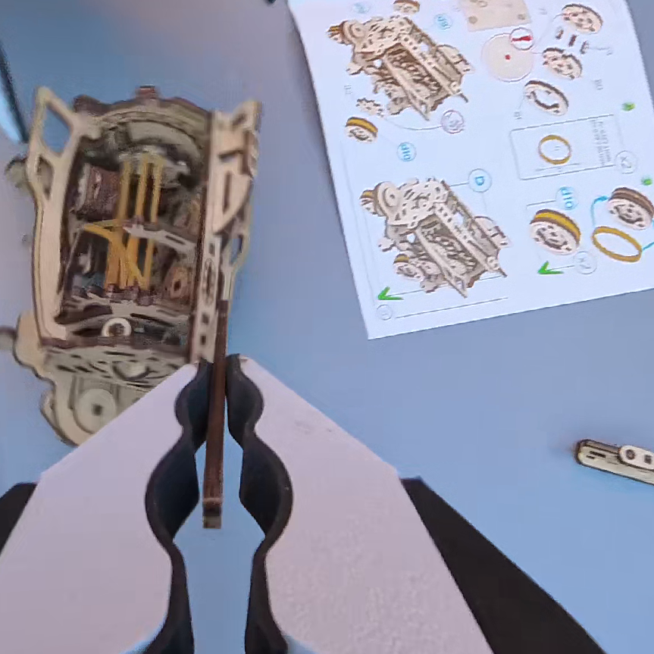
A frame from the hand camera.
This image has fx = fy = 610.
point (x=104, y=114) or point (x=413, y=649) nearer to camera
Pretty sure it's point (x=413, y=649).
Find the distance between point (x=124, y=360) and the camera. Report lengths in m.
0.169 m.
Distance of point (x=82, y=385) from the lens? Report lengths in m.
Looks like 0.177 m.
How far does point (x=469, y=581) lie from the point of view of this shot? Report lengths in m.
I'd estimate 0.078 m.
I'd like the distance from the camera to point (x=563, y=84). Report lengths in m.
Close to 0.297 m.
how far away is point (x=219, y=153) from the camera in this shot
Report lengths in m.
Approximately 0.178 m.
